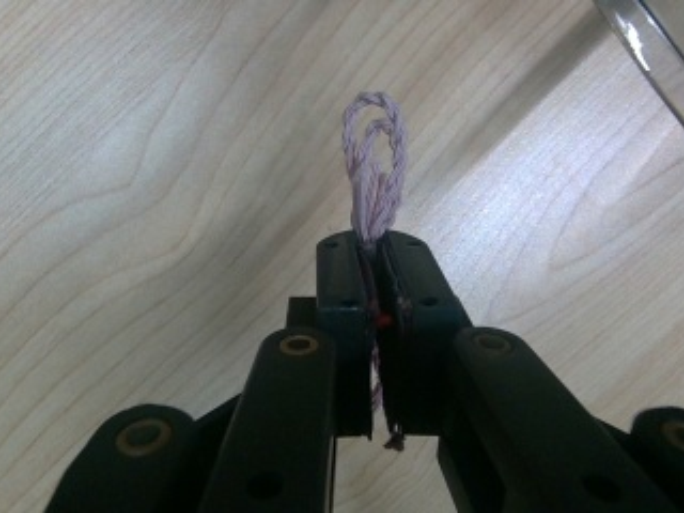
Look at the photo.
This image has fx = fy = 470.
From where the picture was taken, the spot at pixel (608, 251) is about 0.16 metres away.
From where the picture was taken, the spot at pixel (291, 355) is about 0.07 metres away.
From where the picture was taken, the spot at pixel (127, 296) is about 0.15 metres away.
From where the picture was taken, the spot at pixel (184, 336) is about 0.15 metres away.
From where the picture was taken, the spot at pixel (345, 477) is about 0.16 metres away.
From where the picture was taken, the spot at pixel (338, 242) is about 0.11 metres away.
